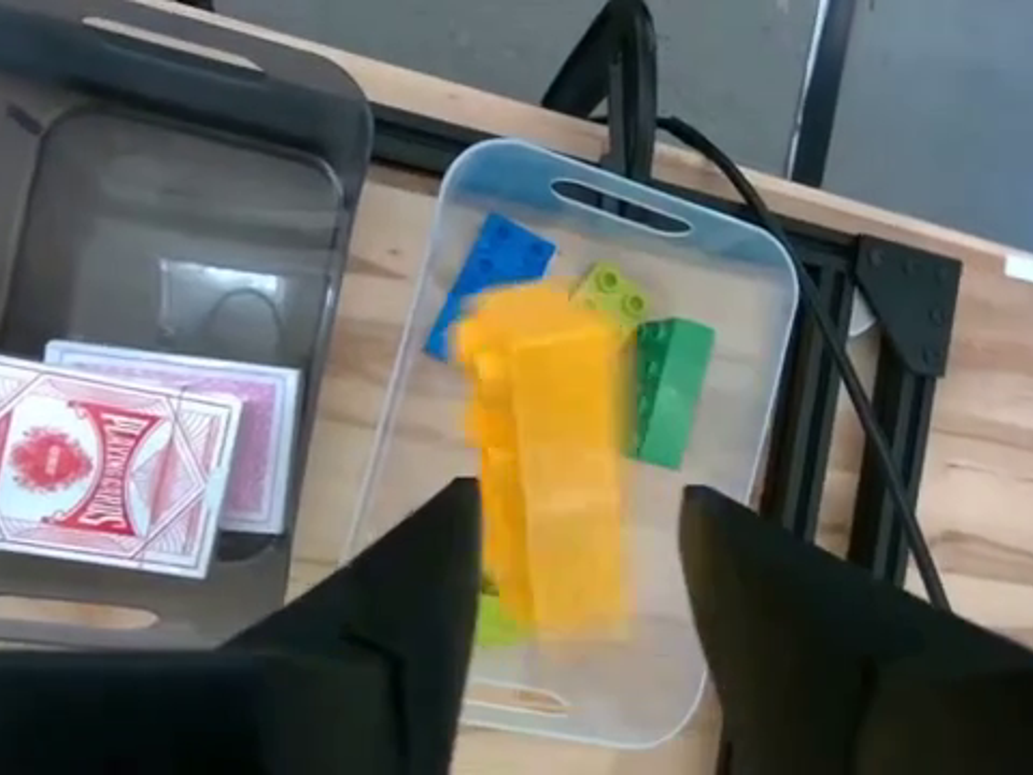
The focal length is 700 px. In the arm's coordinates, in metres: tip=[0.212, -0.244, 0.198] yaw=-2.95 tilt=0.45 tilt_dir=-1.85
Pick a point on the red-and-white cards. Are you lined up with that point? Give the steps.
Red-and-white cards: pixel (89, 461)
Where the gripper would land: (440, 448)
Offset right in the picture: about -0.128 m
Offset up in the picture: about -0.002 m
Picture right, in the arm's axes = (cos(yaw), sin(yaw)) = (cos(-2.95), sin(-2.95)) = (-0.982, -0.190)
Picture up, in the arm's axes = (-sin(yaw), cos(yaw)) = (0.190, -0.982)
Move = offset right * picture right + offset up * picture up = -0.128 * (-0.982, -0.190) + (-0.002) * (0.190, -0.982) = (0.125, 0.026) m
Goal = tip + move = (0.212, -0.244) + (0.125, 0.026) = (0.337, -0.218) m
Length of the move = sqrt(0.125^2 + 0.026^2) = 0.128 m
Lined up (within 0.02 m)? 0.128 >= 0.02, so no
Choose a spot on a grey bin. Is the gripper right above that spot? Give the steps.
Grey bin: pixel (110, 240)
Where the gripper would land: (440, 448)
Offset right in the picture: about -0.134 m
Offset up in the picture: about 0.085 m
Picture right, in the arm's axes = (cos(yaw), sin(yaw)) = (cos(-2.95), sin(-2.95)) = (-0.982, -0.190)
Picture up, in the arm's axes = (-sin(yaw), cos(yaw)) = (0.190, -0.982)
Move = offset right * picture right + offset up * picture up = -0.134 * (-0.982, -0.190) + 0.085 * (0.190, -0.982) = (0.148, -0.058) m
Goal = tip + move = (0.212, -0.244) + (0.148, -0.058) = (0.360, -0.302) m
Length of the move = sqrt(0.148^2 + (-0.058)^2) = 0.159 m
Lined up (within 0.02 m)? 0.159 >= 0.02, so no
